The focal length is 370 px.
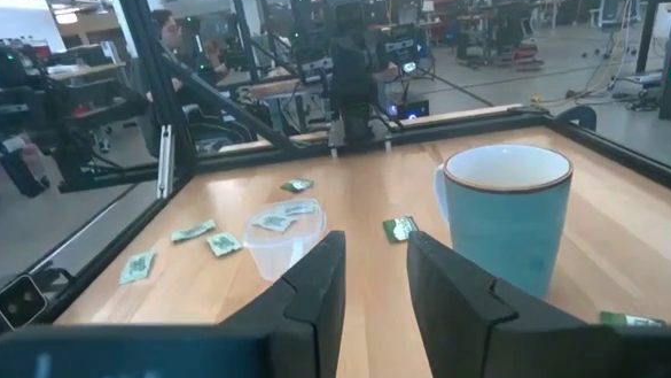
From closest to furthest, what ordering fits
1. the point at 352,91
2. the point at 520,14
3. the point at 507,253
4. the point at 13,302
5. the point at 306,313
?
1. the point at 306,313
2. the point at 507,253
3. the point at 13,302
4. the point at 352,91
5. the point at 520,14

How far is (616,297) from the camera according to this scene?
297mm

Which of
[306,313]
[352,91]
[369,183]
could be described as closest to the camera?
[306,313]

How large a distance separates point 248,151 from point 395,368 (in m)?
0.606

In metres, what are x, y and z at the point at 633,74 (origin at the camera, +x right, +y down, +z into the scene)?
(3.100, -1.192, 3.720)

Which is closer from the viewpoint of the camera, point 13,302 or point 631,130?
point 13,302

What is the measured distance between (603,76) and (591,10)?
841 millimetres

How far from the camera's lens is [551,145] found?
0.622m

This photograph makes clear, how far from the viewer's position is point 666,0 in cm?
326.8

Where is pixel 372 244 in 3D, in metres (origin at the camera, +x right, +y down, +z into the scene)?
(0.043, 0.064, 0.431)

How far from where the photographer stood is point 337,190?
0.591 meters

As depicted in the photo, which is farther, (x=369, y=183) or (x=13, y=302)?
(x=369, y=183)

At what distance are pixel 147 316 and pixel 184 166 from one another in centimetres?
44.2

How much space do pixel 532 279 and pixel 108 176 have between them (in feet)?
2.704

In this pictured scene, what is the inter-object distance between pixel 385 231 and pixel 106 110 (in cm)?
65.1

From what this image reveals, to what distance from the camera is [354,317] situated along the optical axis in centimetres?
32.6

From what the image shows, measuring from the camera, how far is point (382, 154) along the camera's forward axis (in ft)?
2.343

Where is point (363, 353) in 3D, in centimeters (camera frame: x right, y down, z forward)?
(2.2, 12.9, 28.9)

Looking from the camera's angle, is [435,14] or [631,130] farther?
[435,14]

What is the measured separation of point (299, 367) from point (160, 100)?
772mm

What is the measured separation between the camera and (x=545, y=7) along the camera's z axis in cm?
411.0

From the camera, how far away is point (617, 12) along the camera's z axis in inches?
152.81

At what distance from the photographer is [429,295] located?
86mm
